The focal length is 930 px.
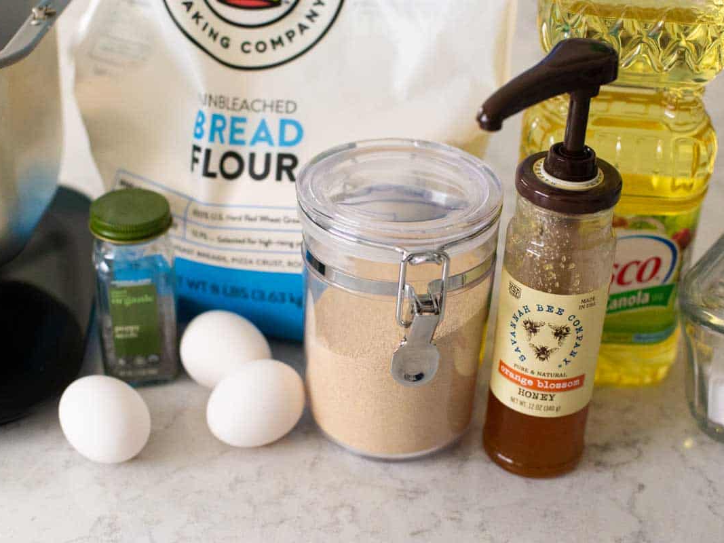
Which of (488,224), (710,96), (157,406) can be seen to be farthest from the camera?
(710,96)

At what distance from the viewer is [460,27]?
0.76m

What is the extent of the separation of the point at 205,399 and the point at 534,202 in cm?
34

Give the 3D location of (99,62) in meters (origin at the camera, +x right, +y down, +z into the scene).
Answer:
(-0.23, -0.19, 0.83)

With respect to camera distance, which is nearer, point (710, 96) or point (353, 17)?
point (353, 17)

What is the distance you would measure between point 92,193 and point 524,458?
0.57m

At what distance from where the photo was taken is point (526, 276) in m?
0.65

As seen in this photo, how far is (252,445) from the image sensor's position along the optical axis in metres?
0.73

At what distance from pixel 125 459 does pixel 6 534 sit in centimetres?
10

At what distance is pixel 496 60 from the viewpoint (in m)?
0.77

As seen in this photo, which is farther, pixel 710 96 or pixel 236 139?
pixel 710 96

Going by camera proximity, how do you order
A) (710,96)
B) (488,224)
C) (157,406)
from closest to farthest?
1. (488,224)
2. (157,406)
3. (710,96)

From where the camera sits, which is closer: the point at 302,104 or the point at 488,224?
the point at 488,224

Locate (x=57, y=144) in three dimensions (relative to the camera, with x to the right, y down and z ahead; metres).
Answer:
(-0.28, -0.12, 0.85)

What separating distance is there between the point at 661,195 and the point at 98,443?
1.56ft

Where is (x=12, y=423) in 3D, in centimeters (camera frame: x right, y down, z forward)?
(-28, 12, 76)

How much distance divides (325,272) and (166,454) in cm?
20

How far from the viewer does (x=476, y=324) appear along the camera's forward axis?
0.71m

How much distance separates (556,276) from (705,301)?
15 centimetres

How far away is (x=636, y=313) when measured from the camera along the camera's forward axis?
0.79m

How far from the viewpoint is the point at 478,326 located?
0.71m

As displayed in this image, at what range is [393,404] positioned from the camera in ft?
2.30

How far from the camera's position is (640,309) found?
0.79m
